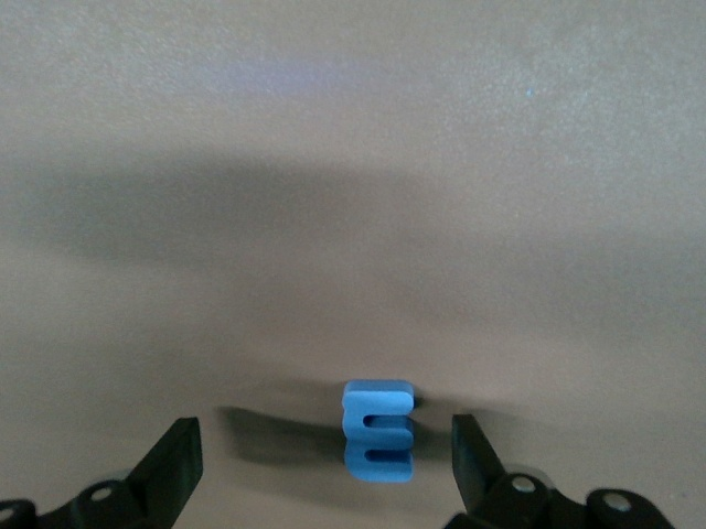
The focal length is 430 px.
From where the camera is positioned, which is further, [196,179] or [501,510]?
[196,179]

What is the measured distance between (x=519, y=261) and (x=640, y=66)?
0.208 feet

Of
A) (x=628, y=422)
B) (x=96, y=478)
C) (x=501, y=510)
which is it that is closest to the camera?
(x=501, y=510)

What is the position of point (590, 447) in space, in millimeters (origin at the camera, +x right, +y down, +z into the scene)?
(83, 64, 149)

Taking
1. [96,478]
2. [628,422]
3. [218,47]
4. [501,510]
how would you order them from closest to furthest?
[501,510]
[218,47]
[628,422]
[96,478]

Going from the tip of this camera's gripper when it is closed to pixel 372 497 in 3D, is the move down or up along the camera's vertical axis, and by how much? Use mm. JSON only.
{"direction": "down", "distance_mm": 28}

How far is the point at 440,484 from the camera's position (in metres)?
0.158

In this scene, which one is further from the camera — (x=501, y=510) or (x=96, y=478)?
(x=96, y=478)

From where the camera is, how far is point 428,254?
136 mm

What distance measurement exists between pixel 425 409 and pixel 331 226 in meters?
0.072

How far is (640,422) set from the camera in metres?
0.146

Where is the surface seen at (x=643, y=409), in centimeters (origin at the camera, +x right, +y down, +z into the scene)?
(9.9, 4.9, 14.4)

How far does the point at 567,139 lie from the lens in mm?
125

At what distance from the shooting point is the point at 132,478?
0.113 m

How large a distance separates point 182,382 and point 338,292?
2.66 inches

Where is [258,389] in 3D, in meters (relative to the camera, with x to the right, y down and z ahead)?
(-0.035, 0.044, 0.153)

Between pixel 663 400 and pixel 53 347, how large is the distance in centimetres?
21.6

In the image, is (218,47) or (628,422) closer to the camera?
(218,47)

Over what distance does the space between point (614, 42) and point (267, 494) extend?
7.50 inches

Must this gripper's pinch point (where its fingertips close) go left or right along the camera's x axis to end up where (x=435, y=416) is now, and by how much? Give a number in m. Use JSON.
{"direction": "right", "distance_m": 0.039}

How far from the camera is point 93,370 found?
15.6cm

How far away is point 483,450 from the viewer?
0.122 meters

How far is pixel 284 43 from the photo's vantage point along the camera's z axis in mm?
124

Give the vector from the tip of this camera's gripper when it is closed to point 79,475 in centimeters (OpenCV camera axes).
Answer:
(-9.9, 2.4, 0.5)

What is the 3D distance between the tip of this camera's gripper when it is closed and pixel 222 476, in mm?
46

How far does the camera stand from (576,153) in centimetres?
12.5

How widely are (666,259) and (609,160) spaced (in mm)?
37
